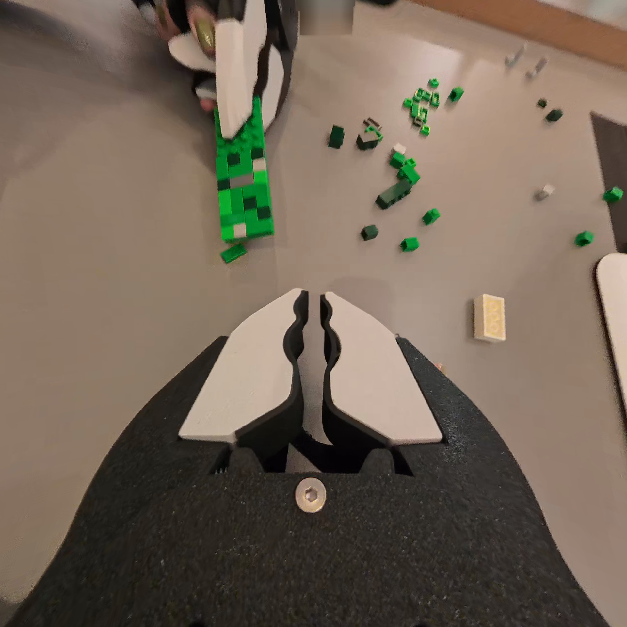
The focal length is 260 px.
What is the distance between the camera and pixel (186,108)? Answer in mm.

215 millimetres

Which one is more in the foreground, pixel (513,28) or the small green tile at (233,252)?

the small green tile at (233,252)

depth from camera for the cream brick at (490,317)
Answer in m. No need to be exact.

0.19 metres

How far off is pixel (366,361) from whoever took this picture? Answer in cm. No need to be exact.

8 centimetres

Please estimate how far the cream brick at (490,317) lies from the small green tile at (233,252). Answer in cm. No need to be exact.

19 centimetres

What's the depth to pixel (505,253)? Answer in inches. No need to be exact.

9 inches

